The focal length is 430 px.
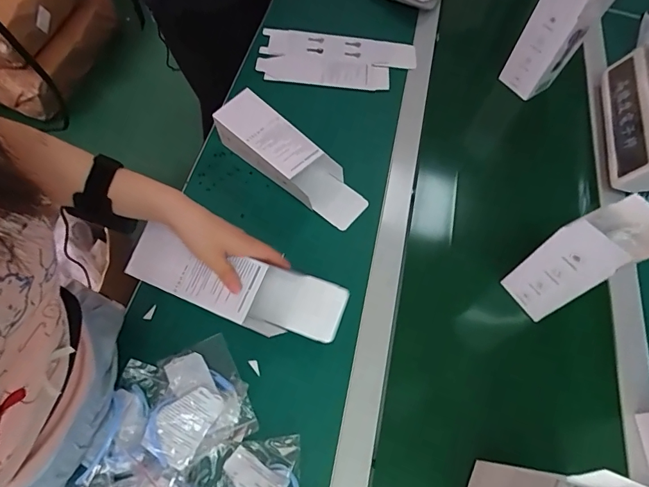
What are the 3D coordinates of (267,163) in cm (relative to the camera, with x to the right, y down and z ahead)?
(-7.9, -11.1, 58.6)

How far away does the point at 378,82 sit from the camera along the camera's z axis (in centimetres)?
77.0

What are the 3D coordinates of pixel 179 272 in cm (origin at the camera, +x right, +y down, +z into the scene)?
(-16.6, 3.3, 48.8)

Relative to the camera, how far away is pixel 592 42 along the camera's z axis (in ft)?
2.422

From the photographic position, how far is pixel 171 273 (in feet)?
1.604

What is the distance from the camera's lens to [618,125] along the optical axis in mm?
705

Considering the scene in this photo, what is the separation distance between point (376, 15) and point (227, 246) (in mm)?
657

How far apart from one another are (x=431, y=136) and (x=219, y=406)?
32.36 inches

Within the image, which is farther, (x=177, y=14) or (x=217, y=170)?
(x=177, y=14)

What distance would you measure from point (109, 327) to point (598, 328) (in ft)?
2.195

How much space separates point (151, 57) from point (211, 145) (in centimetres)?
141.3

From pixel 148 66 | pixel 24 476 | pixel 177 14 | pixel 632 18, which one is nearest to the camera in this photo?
pixel 24 476

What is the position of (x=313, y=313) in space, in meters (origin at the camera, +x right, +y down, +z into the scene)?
(-0.013, 0.085, 0.520)

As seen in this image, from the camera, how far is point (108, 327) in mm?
509

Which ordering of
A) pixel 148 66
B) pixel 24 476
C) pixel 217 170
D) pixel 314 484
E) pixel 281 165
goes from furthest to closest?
pixel 148 66
pixel 217 170
pixel 281 165
pixel 314 484
pixel 24 476

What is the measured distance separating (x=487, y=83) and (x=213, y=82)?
0.567m

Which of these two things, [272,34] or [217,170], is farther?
[272,34]

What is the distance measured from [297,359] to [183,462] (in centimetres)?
18.5

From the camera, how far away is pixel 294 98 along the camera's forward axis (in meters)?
0.759

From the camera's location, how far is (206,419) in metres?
0.464

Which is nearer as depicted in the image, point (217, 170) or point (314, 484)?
point (314, 484)

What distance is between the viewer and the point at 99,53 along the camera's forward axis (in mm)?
1821

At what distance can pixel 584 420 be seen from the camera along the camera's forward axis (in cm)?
62.0
